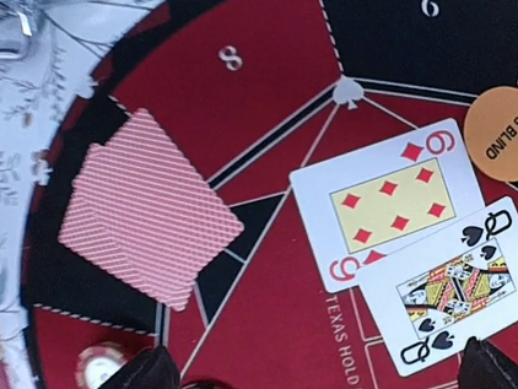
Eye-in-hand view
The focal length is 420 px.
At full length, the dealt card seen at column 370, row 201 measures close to three inches.
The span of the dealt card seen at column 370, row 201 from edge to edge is two inches.
